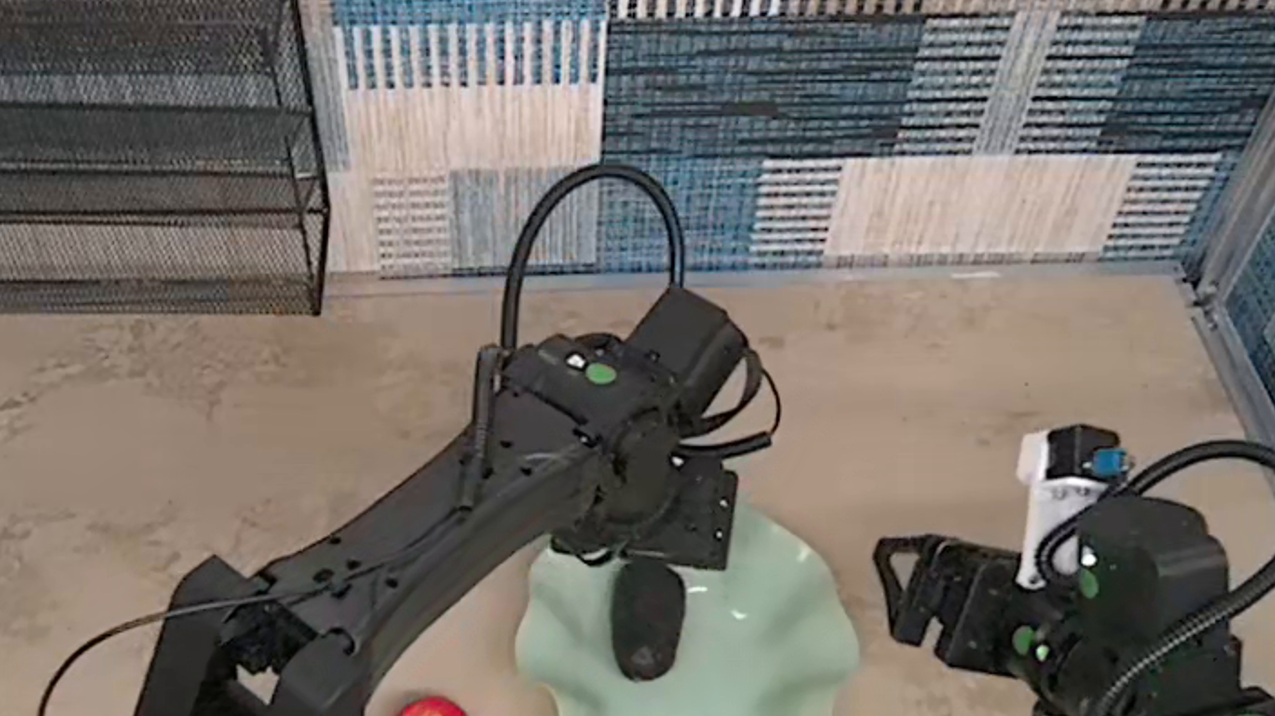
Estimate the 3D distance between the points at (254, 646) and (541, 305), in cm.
66.2
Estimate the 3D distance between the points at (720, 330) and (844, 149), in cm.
47.2
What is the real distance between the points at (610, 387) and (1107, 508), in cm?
25.2
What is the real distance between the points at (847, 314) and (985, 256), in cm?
16.5
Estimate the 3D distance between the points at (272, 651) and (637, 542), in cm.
28.8
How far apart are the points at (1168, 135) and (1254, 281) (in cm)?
16.8
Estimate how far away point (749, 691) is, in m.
0.971
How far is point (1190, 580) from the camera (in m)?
0.632
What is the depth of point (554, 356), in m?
0.710
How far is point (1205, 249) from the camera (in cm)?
125.0
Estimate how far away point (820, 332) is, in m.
1.200
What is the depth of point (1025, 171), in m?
1.198
